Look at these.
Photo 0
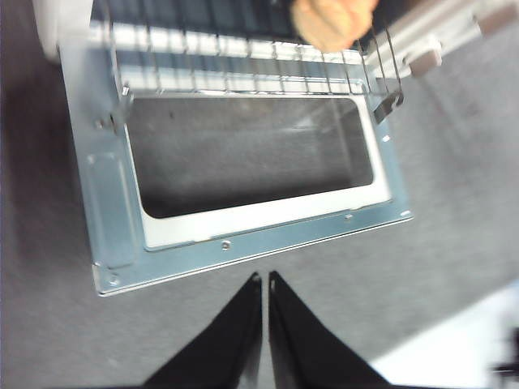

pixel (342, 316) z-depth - 36.1 cm
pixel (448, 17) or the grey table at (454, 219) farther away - the grey table at (454, 219)
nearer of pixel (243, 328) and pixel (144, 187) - pixel (243, 328)
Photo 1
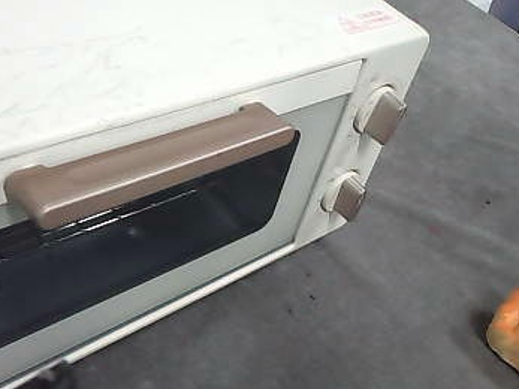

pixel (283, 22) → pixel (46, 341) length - 22.3 cm
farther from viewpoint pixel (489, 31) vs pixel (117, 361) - pixel (489, 31)
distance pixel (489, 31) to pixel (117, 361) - 76.4 cm
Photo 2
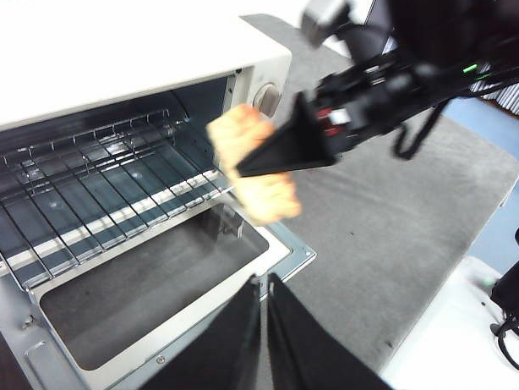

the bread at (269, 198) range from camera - 30.0 cm
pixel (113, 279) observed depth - 41.3 cm
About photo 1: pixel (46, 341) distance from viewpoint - 38.2 cm
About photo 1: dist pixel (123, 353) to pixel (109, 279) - 7.9 cm
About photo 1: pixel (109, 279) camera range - 39.4 cm
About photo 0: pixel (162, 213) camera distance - 28.8 cm
